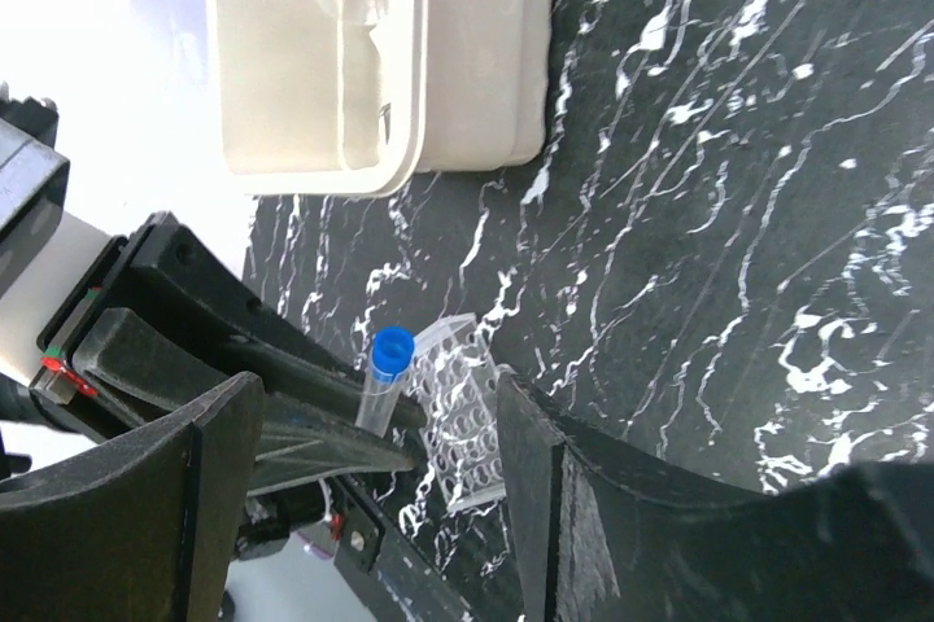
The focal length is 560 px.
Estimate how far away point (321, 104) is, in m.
0.449
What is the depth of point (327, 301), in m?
0.585
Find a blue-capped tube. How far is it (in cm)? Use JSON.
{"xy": [391, 350], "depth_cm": 17.4}
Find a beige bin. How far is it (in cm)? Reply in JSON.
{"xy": [379, 90], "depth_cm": 47.0}
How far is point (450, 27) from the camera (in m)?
0.287
